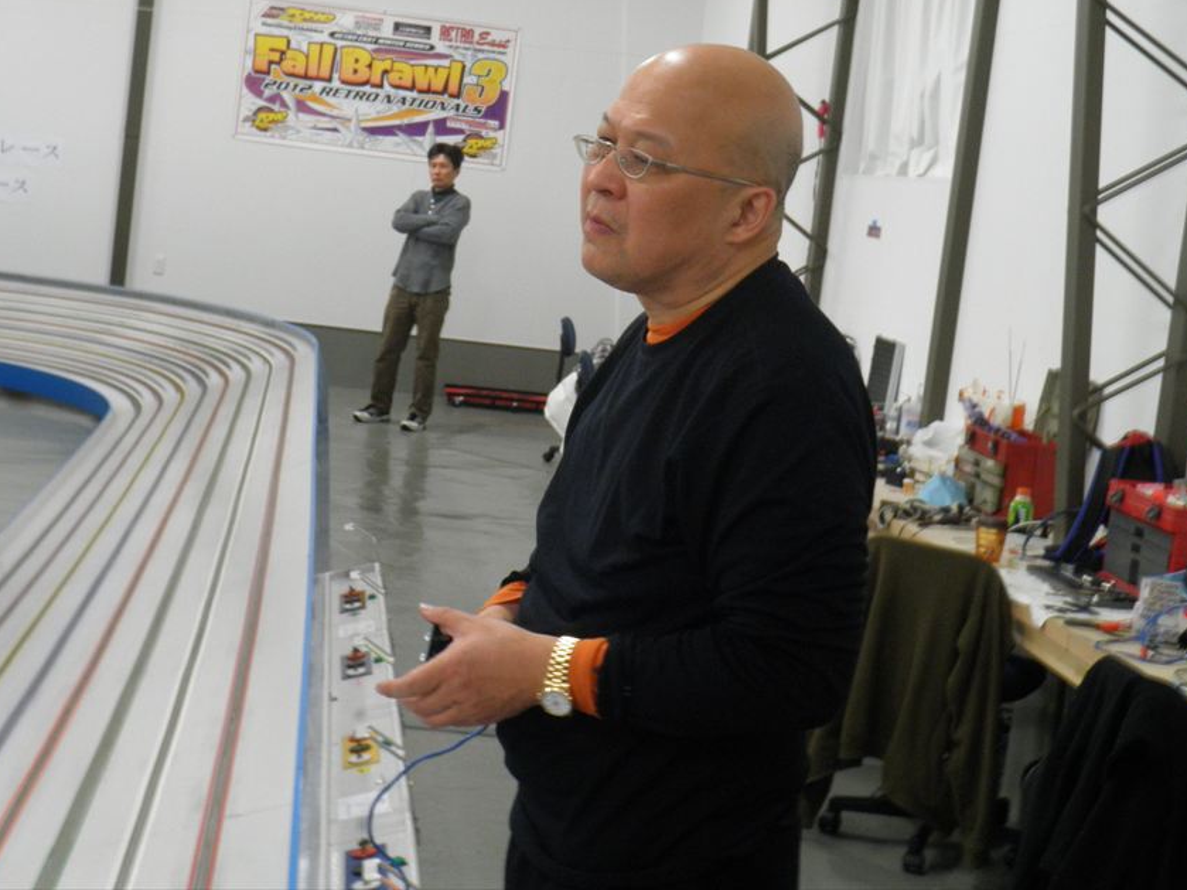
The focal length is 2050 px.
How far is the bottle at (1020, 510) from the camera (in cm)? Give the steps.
Opposite edges: (1019, 488), (1019, 527)
Real size ≈ 11.7 cm
Apparent size = 527 - 488 = 39 px
Depth = focal length · real size / apparent size = 2050 · 11.7 / 39 = 615.0 cm
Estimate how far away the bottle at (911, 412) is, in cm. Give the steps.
Opposite edges: (910, 395), (909, 440)
Real size ≈ 17.6 cm
Apparent size = √((910 - 909)² + (440 - 395)²) = 45 px
Depth = focal length · real size / apparent size = 2050 · 17.6 / 45 = 801.8 cm
